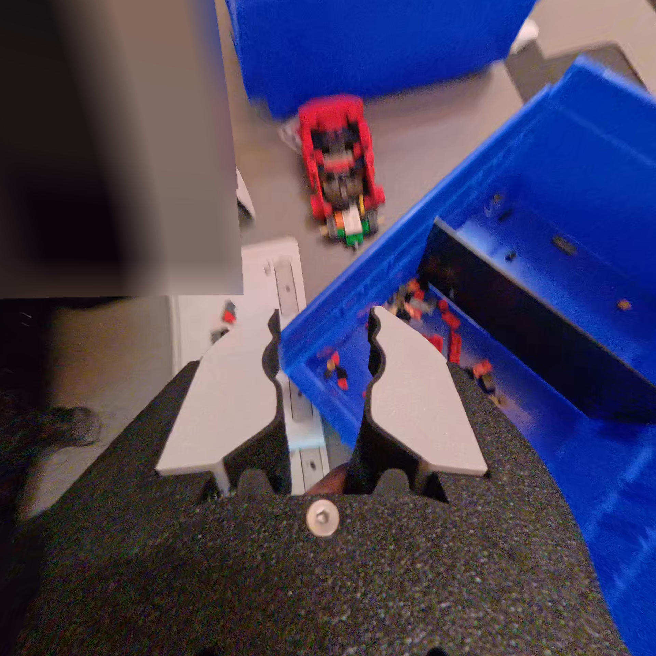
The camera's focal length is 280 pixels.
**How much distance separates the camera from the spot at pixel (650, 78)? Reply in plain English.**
It's roughly 30.5 cm from the lens.

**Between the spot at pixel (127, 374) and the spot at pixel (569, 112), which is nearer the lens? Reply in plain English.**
The spot at pixel (569, 112) is nearer.

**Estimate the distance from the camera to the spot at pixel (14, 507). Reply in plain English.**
It's roughly 23.4 cm from the lens.

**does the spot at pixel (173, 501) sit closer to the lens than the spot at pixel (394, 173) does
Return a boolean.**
True

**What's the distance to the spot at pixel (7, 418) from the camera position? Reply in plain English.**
It's 24.2 cm away.

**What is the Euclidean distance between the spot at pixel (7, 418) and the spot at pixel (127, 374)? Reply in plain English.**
Straight line: 10.4 cm.

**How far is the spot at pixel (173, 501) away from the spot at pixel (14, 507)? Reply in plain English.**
31.8 cm or so.

